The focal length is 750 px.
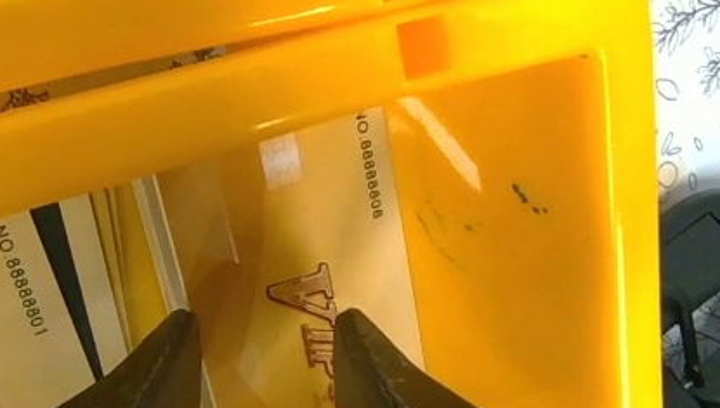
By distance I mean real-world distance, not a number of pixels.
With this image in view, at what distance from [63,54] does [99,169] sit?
1.4 cm

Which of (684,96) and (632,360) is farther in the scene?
(684,96)

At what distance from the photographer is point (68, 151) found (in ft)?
0.293

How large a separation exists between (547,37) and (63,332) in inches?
4.48

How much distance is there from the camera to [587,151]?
0.419 ft

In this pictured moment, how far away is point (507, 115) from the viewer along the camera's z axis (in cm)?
13.8

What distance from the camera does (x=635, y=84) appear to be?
126 millimetres

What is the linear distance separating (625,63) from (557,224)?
0.098 ft

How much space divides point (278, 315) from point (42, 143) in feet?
0.287

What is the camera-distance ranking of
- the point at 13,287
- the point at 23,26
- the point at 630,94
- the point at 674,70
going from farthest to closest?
the point at 674,70 → the point at 13,287 → the point at 630,94 → the point at 23,26

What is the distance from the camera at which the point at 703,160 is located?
253 mm

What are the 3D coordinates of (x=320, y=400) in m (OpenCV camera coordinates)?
(-0.010, 0.046, 0.173)

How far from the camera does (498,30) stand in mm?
112

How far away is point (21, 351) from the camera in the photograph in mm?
154

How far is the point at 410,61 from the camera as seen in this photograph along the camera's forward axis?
0.355ft

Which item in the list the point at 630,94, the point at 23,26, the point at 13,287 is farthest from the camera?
the point at 13,287

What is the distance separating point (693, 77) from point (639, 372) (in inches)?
5.15

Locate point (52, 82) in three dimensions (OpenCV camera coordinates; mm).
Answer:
(-38, -15, 90)

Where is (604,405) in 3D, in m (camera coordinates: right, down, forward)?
(0.045, 0.038, 0.144)

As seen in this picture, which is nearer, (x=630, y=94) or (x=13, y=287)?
(x=630, y=94)

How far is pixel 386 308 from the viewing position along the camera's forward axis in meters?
0.177

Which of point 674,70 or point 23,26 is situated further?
point 674,70
